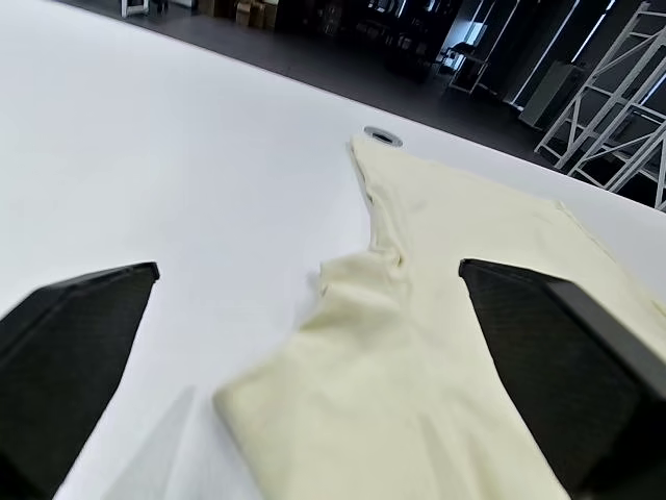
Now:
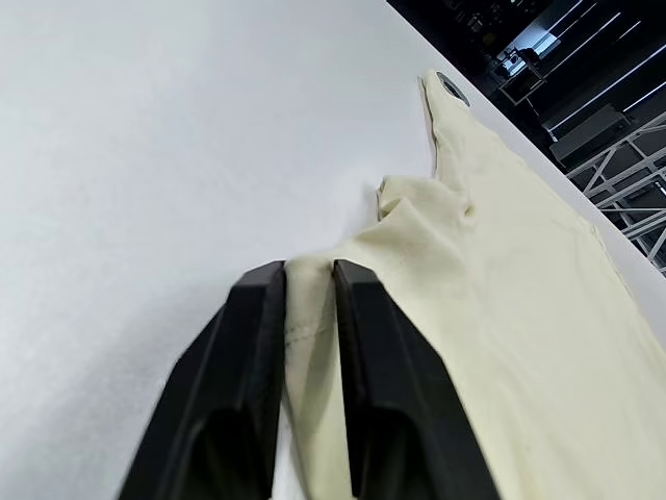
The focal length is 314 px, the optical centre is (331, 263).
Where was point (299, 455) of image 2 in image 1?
out of view
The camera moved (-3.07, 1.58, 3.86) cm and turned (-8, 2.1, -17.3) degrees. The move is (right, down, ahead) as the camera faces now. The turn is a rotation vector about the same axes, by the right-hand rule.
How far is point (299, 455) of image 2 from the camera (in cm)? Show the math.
In image 1: out of view, so can't triangulate
Estimated depth ≈ 8.5 cm
